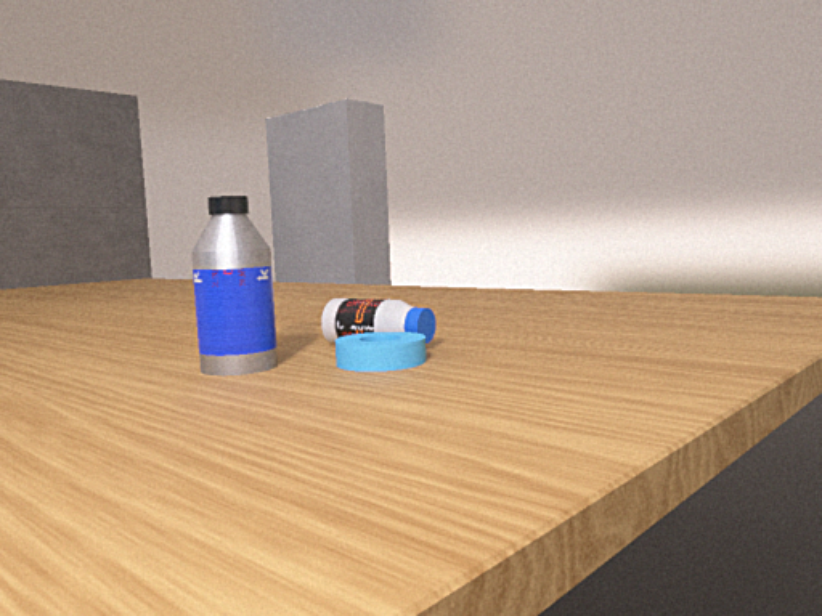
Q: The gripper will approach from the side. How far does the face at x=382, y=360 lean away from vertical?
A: Around 0°.
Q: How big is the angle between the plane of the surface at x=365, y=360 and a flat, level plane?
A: Around 90°.
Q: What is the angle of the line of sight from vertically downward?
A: Around 84°.
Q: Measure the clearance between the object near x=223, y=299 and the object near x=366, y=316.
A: Around 7 centimetres.
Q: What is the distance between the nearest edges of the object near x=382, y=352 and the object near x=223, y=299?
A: Around 5 centimetres.
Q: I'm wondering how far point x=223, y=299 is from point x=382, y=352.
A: Around 12 centimetres.
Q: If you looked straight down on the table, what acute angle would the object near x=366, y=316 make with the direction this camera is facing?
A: Around 57°.
